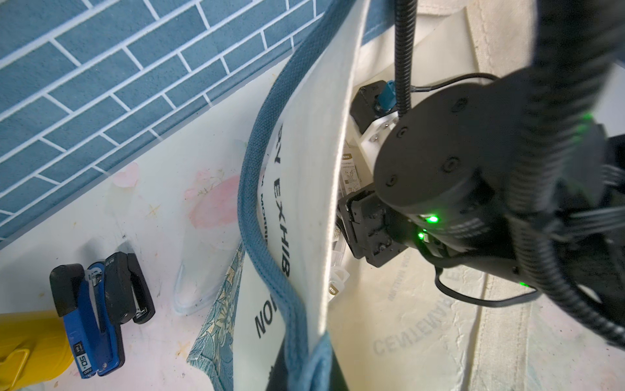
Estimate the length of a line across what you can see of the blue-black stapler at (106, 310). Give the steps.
Physical size ≈ 15.3 cm
Edges: (90, 266), (124, 359)
Size in the image = √((124 − 90)² + (359 − 266)²) = 99 px
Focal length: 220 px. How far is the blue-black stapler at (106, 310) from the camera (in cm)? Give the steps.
Depth = focal length × physical size ÷ size in the image = 220 × 15.3 ÷ 99 = 34.0 cm
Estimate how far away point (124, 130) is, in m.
0.41
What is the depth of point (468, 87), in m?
0.09
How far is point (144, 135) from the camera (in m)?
0.44
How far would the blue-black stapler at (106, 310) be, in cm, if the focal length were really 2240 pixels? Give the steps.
Depth = focal length × physical size ÷ size in the image = 2240 × 15.3 ÷ 99 = 346.2 cm
